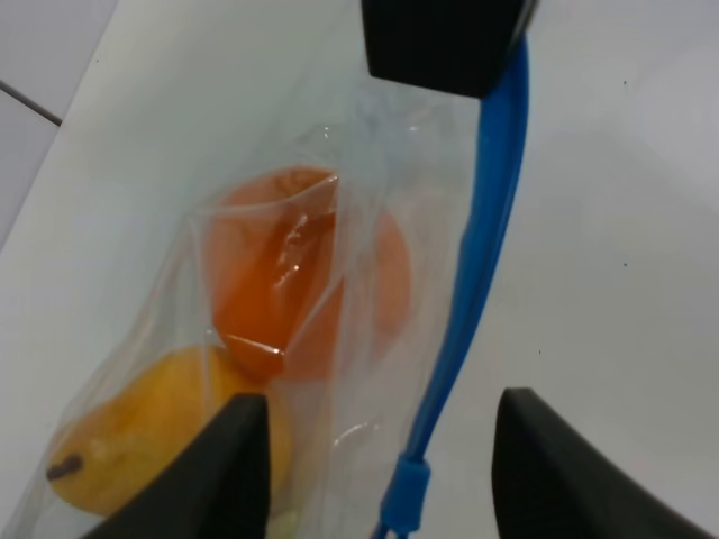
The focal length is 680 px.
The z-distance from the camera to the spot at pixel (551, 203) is 28.2cm.
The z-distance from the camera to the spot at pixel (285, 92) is 39.3cm.
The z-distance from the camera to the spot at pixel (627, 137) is 27.6cm.
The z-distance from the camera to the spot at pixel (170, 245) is 39.5cm.
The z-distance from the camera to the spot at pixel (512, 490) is 11.0cm.
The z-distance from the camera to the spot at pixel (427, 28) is 10.7cm.
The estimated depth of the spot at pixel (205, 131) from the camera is 41.8cm.
